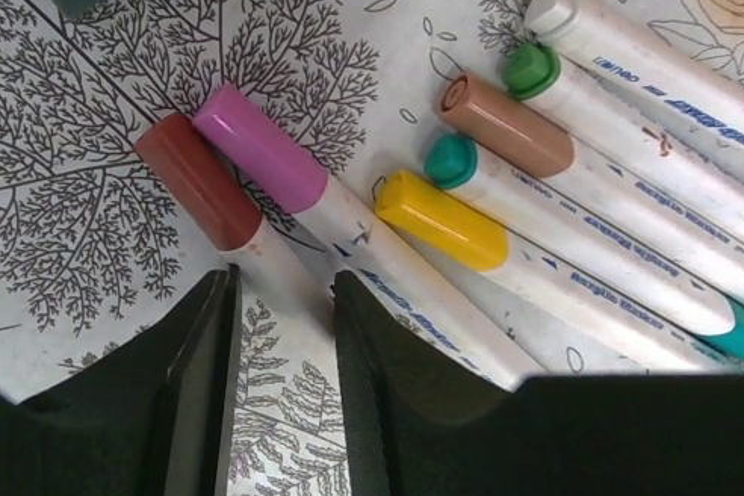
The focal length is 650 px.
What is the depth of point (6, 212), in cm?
14.0
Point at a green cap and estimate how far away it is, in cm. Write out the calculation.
Position in the image: (531, 73)
Opposite edges: (509, 91), (551, 50)
Apparent span = √((551 - 509)² + (91 - 50)²) = 59 px
True span ≈ 1.2 cm
Distance from the camera = focal length · true span / apparent span = 650 · 1.2 / 59 = 13.2 cm
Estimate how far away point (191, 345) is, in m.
0.10
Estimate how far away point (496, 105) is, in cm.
14.1
